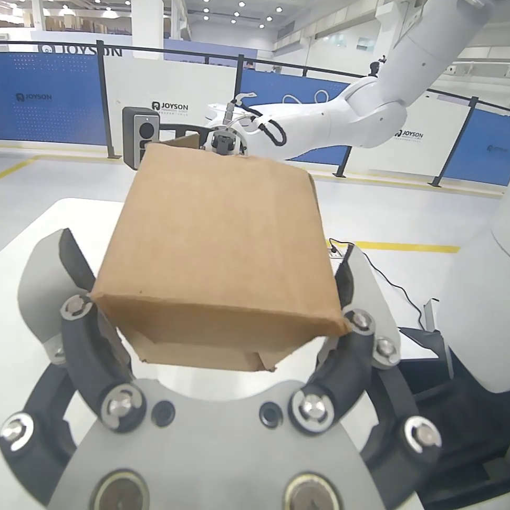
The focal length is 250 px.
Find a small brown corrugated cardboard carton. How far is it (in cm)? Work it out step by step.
Pixel: (216, 272)
Opposite edges: (108, 246), (333, 279)
Apparent size = √((333 - 108)² + (279 - 246)²) = 227 px
Physical size ≈ 7.8 cm
Depth = focal length × physical size / apparent size = 250 × 7.8 / 227 = 8.6 cm
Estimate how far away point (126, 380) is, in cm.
6.6
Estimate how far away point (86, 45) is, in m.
2.492
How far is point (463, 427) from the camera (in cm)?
49.4
